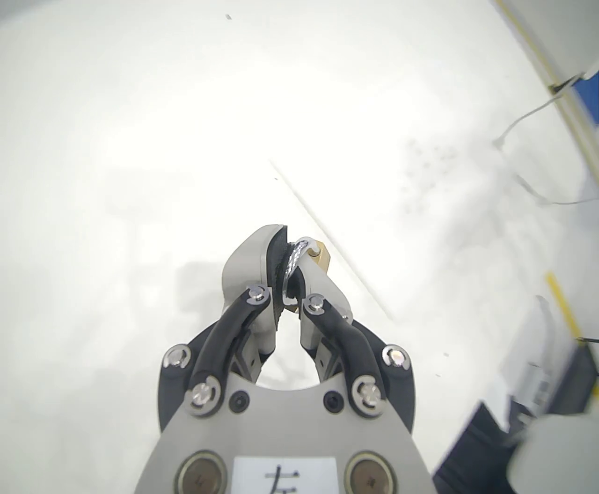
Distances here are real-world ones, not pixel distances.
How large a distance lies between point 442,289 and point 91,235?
12.79 inches

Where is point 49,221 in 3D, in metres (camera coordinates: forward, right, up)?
(0.141, -0.164, 0.018)

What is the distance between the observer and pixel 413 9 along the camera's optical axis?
287 millimetres

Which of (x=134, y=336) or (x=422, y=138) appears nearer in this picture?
(x=134, y=336)

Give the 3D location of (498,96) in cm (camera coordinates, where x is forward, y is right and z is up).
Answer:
(32.4, 33.1, 24.1)

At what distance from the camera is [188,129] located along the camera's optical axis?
177mm

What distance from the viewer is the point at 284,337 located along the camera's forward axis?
7.17 inches

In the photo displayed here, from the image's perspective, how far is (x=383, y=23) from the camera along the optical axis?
10.35 inches

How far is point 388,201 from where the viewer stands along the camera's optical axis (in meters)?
0.230

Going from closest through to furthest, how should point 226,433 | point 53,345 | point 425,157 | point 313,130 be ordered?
point 226,433 → point 53,345 → point 313,130 → point 425,157

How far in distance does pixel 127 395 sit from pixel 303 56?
330 mm

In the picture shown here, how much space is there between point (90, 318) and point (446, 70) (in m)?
0.478

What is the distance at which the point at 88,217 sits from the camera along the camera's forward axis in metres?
0.149

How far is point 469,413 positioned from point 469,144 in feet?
1.098

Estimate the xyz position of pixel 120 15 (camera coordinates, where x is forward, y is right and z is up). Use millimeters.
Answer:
(168, -146, 198)

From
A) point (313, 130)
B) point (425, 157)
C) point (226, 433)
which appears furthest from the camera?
point (425, 157)

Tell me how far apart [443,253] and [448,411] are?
175 mm

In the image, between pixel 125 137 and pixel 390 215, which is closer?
pixel 125 137

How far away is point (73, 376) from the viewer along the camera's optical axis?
0.136 meters

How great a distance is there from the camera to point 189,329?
16.2cm

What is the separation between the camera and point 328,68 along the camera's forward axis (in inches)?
8.95

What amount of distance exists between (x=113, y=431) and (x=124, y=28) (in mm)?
312

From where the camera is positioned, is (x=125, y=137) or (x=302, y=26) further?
(x=302, y=26)
